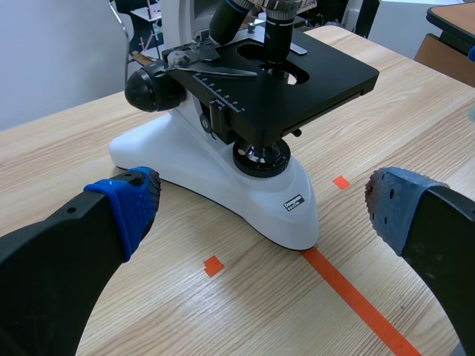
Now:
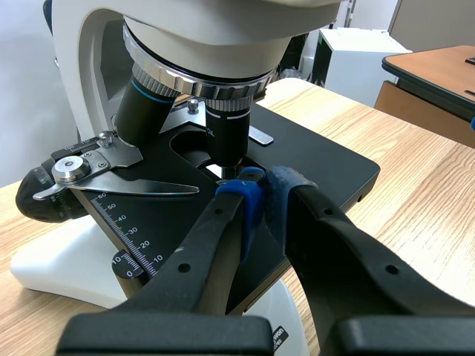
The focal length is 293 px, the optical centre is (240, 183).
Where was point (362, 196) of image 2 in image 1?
[364, 91]
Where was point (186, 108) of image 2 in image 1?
[246, 29]
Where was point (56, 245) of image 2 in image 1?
[140, 136]
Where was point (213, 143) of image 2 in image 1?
[268, 43]
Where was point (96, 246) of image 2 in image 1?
[168, 138]
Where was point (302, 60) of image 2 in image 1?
[347, 12]
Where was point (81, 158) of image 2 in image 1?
[184, 52]
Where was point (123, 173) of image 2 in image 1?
[209, 63]
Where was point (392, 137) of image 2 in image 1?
[419, 84]
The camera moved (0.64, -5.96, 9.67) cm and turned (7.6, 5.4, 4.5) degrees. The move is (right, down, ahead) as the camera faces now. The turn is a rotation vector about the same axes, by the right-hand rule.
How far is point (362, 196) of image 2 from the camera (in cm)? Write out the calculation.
In image 1: (364, 91)
Lens distortion: small
Corrected for the turn = (364, 91) rotated by (-7.6, -5.4, -4.5) degrees = (324, 127)
Parallax in y = 127 - 196 = -69 px
Pixels from centre = 127 - 183 = -56 px
Depth = (focal length · move down - pixels from centre · move ahead) / parallax = (293 · (-5.96) - (-56) · 9.67) / (-69) = (-1746.28 - (-541.52)) / (-69) = -1204.76 / (-69) = 17.5 cm
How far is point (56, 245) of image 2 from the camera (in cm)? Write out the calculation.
In image 1: (140, 136)
Lens distortion: small
Corrected for the turn = (140, 136) rotated by (-7.6, -5.4, -4.5) degrees = (107, 183)
Parallax in y = 183 - 245 = -62 px
Pixels from centre = 183 - 183 = 0 px
Depth = (focal length · move down - pixels from centre · move ahead) / parallax = (293 · (-5.96) - 0 · 9.67) / (-62) = (-1746.28 - 0) / (-62) = -1746.28 / (-62) = 28.2 cm
